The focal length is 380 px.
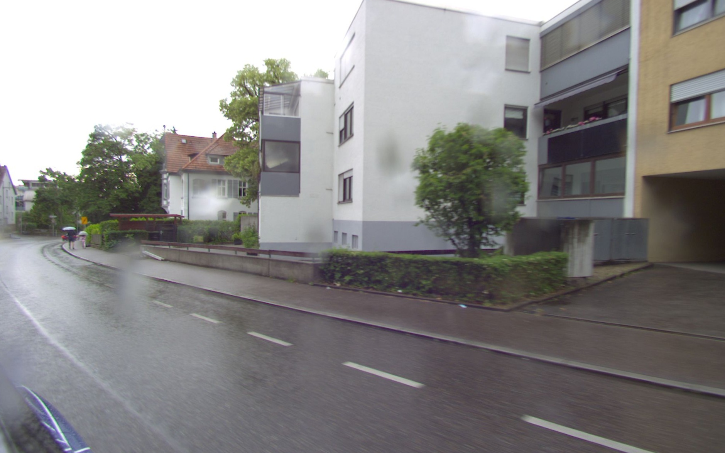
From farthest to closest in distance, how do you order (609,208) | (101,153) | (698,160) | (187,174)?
1. (101,153)
2. (187,174)
3. (609,208)
4. (698,160)

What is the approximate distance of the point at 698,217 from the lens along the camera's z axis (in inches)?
513

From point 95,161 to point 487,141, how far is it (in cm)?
5431

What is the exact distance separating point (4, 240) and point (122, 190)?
2530 centimetres

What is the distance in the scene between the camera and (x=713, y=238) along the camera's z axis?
1324 centimetres

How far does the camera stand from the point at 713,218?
13.2m

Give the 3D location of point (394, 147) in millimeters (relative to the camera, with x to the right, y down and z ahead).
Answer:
(1222, -2978, 14985)

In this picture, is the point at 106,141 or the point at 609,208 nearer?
the point at 609,208

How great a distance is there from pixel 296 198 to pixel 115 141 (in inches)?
1739

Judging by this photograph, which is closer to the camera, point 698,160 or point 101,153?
point 698,160

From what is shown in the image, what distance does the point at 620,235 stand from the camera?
1140 centimetres

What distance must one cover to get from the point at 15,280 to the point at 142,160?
4311 centimetres

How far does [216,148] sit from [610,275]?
1679 inches

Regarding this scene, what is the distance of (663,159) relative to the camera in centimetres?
1172

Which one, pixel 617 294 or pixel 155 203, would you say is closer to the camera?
pixel 617 294

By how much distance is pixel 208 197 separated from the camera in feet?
138

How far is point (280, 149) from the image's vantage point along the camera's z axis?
1954 centimetres

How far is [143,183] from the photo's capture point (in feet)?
175

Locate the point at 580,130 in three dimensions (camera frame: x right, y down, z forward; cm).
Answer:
(822, -351, 1465)

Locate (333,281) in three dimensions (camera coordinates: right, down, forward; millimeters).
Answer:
(-749, 1352, 9684)

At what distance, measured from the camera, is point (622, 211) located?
13017mm

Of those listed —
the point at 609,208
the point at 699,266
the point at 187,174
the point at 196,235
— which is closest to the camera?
the point at 699,266

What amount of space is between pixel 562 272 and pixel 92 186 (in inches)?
2193
